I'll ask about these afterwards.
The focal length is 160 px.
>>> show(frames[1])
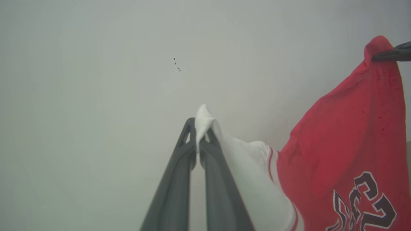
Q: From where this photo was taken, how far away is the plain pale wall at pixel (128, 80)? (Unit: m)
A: 0.382
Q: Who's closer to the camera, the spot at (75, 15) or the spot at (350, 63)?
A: spot at (75, 15)
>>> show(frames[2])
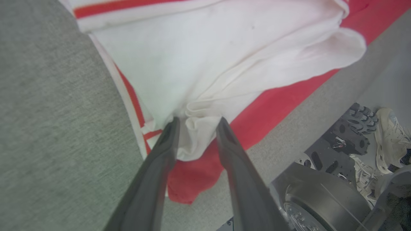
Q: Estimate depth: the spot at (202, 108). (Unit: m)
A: 0.106
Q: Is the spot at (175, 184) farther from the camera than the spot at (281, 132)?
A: No.
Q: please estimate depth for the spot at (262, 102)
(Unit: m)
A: 0.127
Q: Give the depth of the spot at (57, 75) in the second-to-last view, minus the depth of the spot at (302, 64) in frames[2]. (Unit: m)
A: 0.259
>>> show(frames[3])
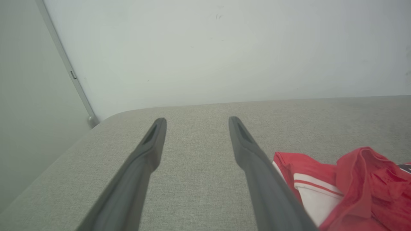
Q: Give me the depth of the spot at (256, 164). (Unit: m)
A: 0.069
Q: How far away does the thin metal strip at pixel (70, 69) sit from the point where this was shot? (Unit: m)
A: 0.677
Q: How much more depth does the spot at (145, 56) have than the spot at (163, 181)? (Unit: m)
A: 0.384
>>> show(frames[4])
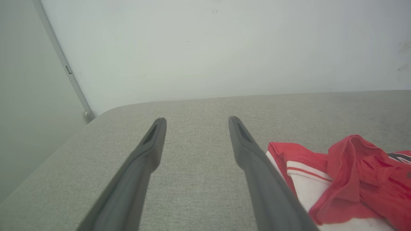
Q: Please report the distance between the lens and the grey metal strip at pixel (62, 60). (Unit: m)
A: 0.656
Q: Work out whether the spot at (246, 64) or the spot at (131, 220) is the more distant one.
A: spot at (246, 64)
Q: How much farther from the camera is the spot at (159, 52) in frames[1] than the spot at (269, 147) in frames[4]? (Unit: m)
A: 0.149
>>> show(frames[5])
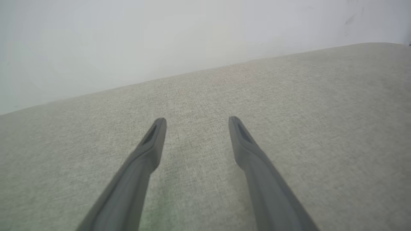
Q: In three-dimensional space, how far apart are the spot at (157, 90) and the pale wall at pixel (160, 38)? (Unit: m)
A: 0.214
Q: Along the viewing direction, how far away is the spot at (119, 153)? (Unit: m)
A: 0.155
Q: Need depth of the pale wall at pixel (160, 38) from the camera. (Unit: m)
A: 0.418
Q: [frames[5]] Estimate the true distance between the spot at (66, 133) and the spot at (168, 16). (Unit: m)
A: 0.341
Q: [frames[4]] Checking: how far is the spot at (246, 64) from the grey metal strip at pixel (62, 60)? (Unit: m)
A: 0.783
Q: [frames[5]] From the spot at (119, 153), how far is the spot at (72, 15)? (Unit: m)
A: 0.388
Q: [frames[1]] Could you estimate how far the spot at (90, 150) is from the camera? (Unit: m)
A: 0.364
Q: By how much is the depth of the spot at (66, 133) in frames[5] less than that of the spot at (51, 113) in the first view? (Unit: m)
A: 0.169
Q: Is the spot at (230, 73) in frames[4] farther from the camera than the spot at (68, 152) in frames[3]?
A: Yes.
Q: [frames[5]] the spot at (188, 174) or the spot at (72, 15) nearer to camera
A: spot at (188, 174)
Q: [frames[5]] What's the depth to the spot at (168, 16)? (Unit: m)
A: 0.389
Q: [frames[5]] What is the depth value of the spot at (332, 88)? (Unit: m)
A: 0.218
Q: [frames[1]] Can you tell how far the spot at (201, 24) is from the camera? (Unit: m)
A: 0.422
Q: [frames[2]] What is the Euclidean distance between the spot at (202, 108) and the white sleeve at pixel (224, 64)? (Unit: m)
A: 0.035
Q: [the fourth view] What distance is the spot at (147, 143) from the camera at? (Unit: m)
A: 0.087
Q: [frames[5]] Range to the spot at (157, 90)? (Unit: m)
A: 0.276
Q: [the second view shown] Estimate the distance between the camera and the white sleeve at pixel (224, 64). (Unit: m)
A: 0.109
